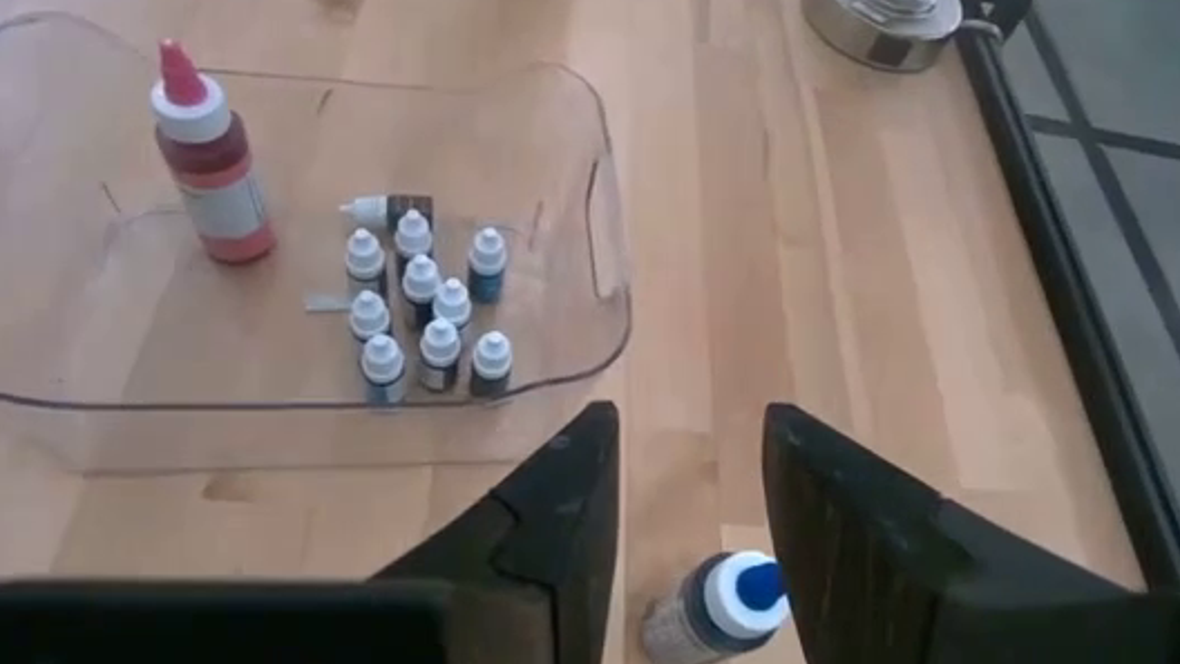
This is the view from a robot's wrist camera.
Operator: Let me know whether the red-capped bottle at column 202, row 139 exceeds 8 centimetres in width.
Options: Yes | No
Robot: No
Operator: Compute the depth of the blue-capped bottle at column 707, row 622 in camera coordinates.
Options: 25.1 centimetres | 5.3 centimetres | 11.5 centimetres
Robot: 25.1 centimetres
